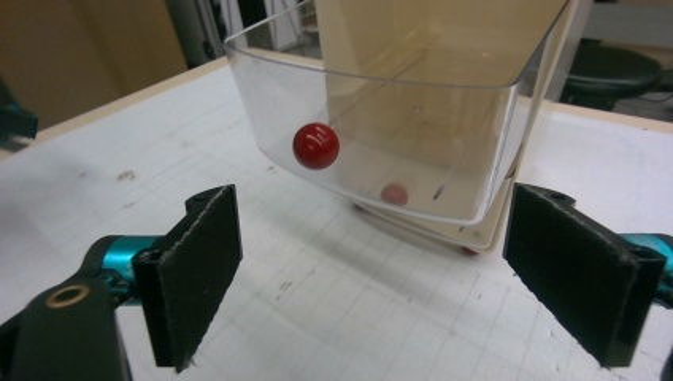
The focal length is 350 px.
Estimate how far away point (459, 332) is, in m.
0.20
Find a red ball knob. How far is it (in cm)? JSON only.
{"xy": [316, 138], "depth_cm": 12.2}
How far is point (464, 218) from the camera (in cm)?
13.1
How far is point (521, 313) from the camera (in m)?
0.21
